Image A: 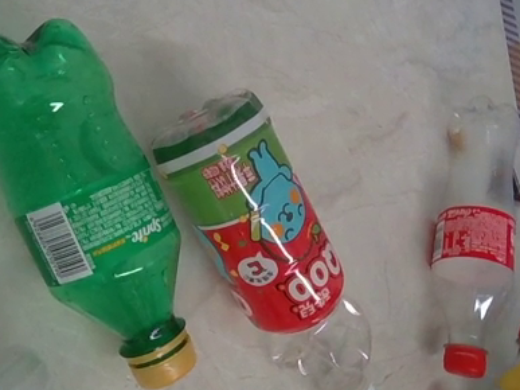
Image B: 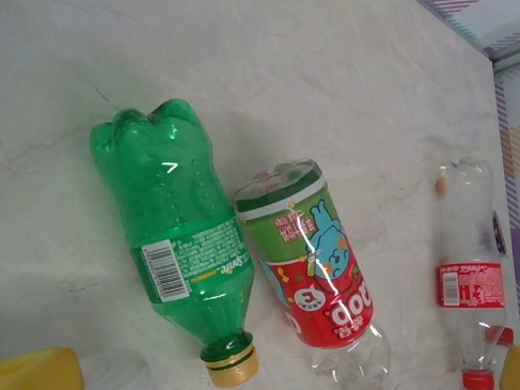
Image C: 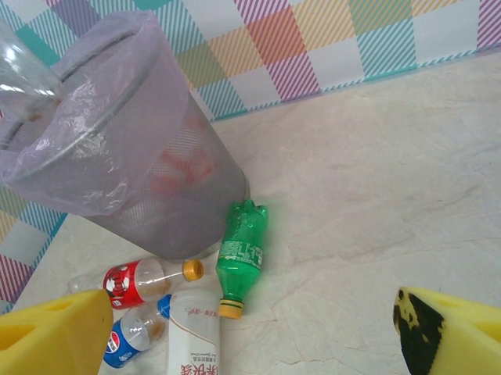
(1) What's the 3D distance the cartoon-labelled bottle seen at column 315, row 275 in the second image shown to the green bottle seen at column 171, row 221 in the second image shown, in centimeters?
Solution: 9.9 cm
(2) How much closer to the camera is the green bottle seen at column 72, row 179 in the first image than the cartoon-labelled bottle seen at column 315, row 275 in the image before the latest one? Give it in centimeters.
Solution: 6.0 cm
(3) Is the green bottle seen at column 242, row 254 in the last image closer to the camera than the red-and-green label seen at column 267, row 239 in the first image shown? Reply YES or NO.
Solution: NO
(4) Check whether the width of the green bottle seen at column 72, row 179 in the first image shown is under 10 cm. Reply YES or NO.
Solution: YES
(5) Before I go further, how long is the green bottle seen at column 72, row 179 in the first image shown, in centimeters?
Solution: 15.9 cm
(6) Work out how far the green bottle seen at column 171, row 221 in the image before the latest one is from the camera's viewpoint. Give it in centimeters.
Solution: 21.0 cm
